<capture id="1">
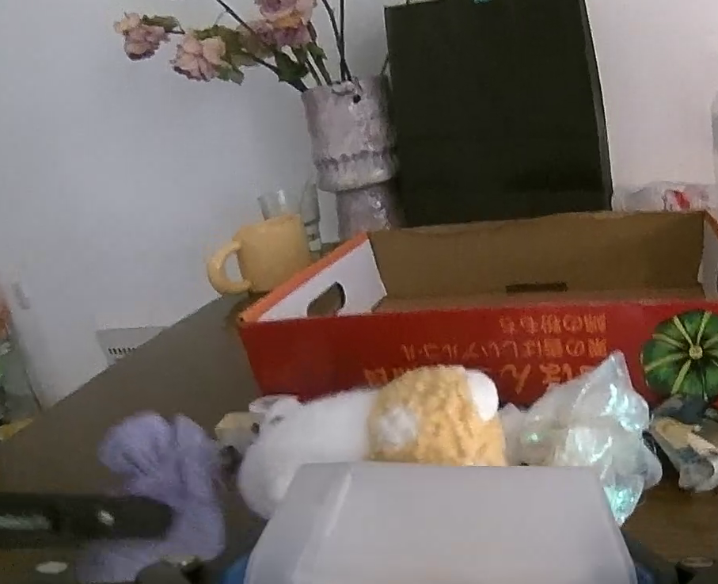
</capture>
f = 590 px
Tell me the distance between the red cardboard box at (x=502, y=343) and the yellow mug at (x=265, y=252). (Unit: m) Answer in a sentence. The distance separating the red cardboard box at (x=502, y=343) and the yellow mug at (x=265, y=252) is roughly 0.473 m.
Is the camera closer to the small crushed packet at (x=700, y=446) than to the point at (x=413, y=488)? nope
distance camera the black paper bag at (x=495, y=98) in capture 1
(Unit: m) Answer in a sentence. The black paper bag at (x=495, y=98) in capture 1 lies at roughly 0.672 m from the camera.
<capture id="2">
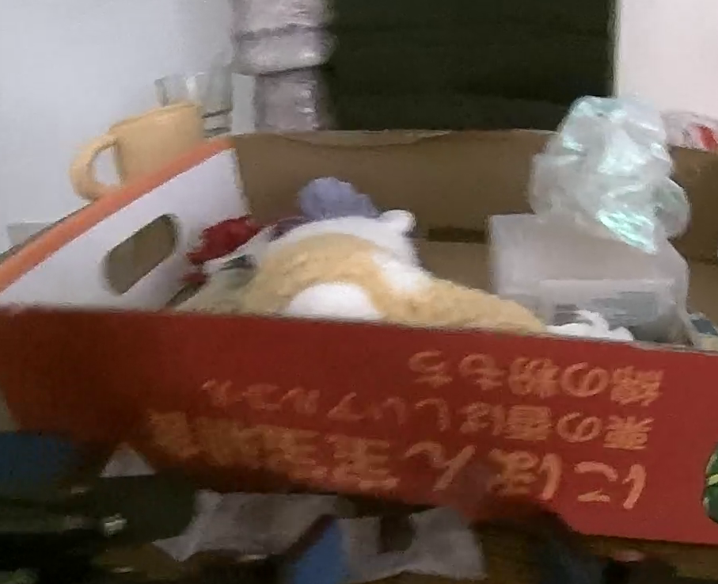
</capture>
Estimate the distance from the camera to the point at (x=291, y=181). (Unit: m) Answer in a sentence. From the viewpoint of this photo, the point at (x=291, y=181) is 0.388 m away.
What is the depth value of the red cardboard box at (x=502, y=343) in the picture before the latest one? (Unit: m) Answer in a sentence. Relative to the camera, the red cardboard box at (x=502, y=343) in the picture before the latest one sits at a depth of 0.316 m.
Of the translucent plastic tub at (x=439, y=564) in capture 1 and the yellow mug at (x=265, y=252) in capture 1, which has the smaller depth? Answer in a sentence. Measured from the camera, the closer of the translucent plastic tub at (x=439, y=564) in capture 1 and the yellow mug at (x=265, y=252) in capture 1 is the translucent plastic tub.
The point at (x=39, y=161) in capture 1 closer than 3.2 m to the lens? yep
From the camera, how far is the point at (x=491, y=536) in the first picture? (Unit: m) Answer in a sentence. From where the picture was taken, the point at (x=491, y=536) in the first picture is about 0.107 m away.
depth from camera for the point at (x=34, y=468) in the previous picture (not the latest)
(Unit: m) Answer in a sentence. Measured from the camera, the point at (x=34, y=468) in the previous picture (not the latest) is 0.435 m away.
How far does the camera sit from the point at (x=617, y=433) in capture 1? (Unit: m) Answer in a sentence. The distance from the camera to the point at (x=617, y=433) in capture 1 is 0.217 m.
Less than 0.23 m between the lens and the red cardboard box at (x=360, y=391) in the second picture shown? yep
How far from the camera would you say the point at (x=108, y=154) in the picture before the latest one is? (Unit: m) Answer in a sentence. From the lens, the point at (x=108, y=154) in the picture before the latest one is about 1.214 m away.
